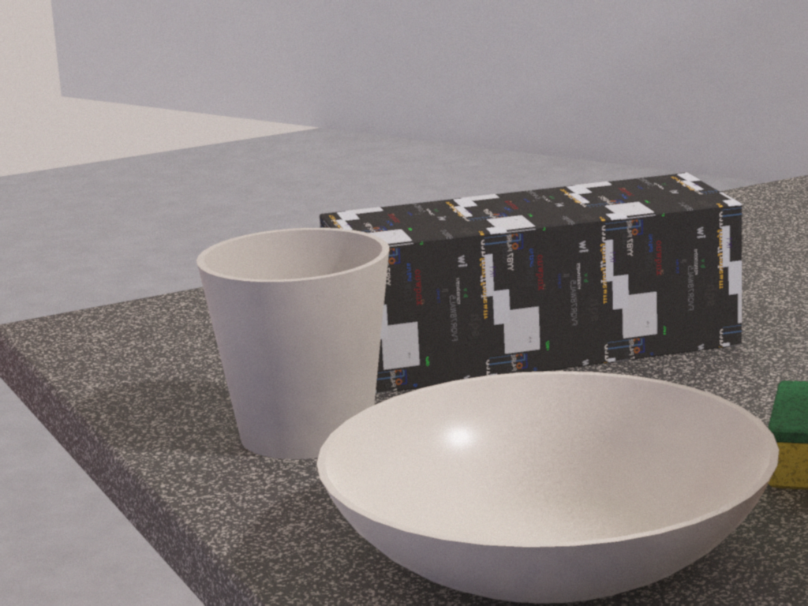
Looking at this photo, is the box at (554, 278) or the bowl at (548, 480) farther from where the picture was taken? Answer: the box
What's the depth of the cup at (297, 331) in this frame in inches? Answer: 31.2 inches
Could you estimate how far the point at (650, 231) is from the camera in inches? Answer: 35.5 inches
In this picture, how far from the camera is the point at (409, 395) in inches? Answer: 30.0 inches
Please tell me the depth of the point at (548, 166) as seen from the camera. Report lengths in inches. Answer: 193.6 inches
Which one is more distant from the lens: the point at (789, 110) or the point at (449, 560)? Answer: the point at (789, 110)
I want to know how far the point at (610, 142) is from the camera. Report lengths in inches. Answer: 193.1 inches
Estimate the real-world distance between the bowl at (548, 480) and the point at (610, 142). Report lengths in inches. Answer: 165.5 inches
